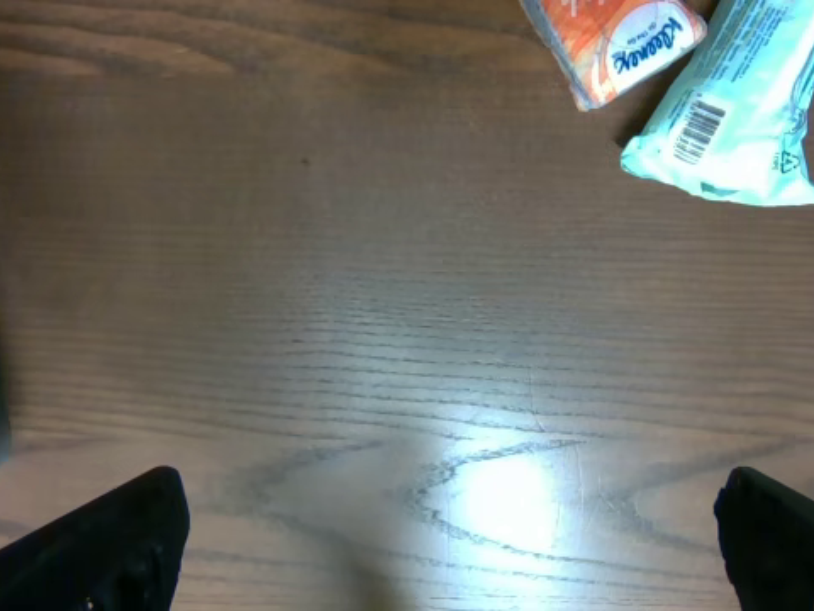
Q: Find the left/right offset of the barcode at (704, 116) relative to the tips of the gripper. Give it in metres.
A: 0.102m to the right
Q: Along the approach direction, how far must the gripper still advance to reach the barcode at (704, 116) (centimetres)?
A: 15.7cm
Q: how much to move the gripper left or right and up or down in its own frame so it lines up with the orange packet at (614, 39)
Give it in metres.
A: 0.064m to the right / 0.072m up
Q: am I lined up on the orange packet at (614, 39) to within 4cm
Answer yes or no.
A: no
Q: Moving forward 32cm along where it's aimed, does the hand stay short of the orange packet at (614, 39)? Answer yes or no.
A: no
